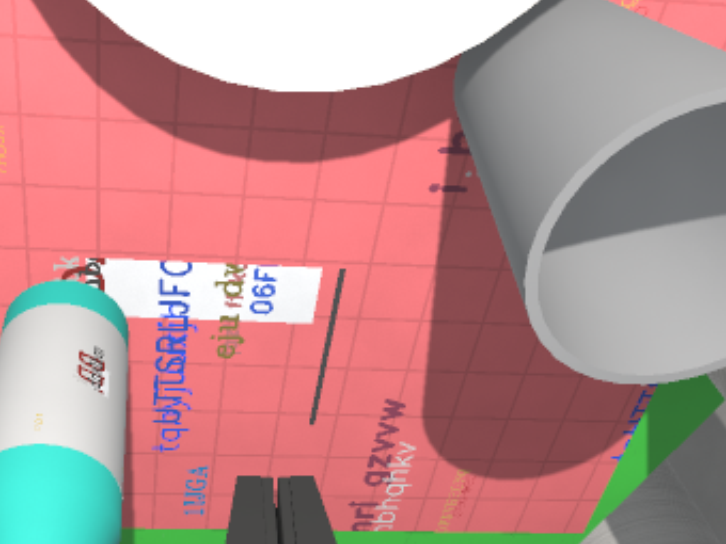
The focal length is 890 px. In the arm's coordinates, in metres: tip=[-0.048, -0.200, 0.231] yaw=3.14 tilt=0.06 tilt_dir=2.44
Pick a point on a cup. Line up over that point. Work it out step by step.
Cup: at (650, 214)
Going straight down, the gripper lands at: (216, 92)
Error right in the image ~ 0.123 m
Error up in the image ~ -0.018 m
Image right, in the arm's axes = (cos(yaw), sin(yaw)) = (cos(3.14), sin(3.14)) = (-1.000, 0.002)
Image up, in the arm's axes = (-sin(yaw), cos(yaw)) = (-0.002, -1.000)
Move = error right * image right + error up * image up = 0.123 * (-1.000, 0.002) + (-0.018) * (-0.002, -1.000) = (-0.123, 0.018) m
New position = tip + move = (-0.048, -0.200) + (-0.123, 0.018) = (-0.171, -0.182) m
Length of the move = sqrt((-0.123)**2 + 0.018**2) = 0.124 m
Lined up before the move (within 0.02 m)? 0.124 >= 0.02, so no
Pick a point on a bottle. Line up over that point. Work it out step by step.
Bottle: at (43, 489)
Going straight down, the gripper lands at: (216, 92)
Error right in the image ~ -0.052 m
Error up in the image ~ -0.069 m
Image right, in the arm's axes = (cos(yaw), sin(yaw)) = (cos(3.14), sin(3.14)) = (-1.000, 0.002)
Image up, in the arm's axes = (-sin(yaw), cos(yaw)) = (-0.002, -1.000)
Move = error right * image right + error up * image up = -0.052 * (-1.000, 0.002) + (-0.069) * (-0.002, -1.000) = (0.052, 0.069) m
New position = tip + move = (-0.048, -0.200) + (0.052, 0.069) = (0.004, -0.131) m
Length of the move = sqrt(0.052**2 + 0.069**2) = 0.086 m
Lined up before the move (within 0.02 m)? 0.086 >= 0.02, so no
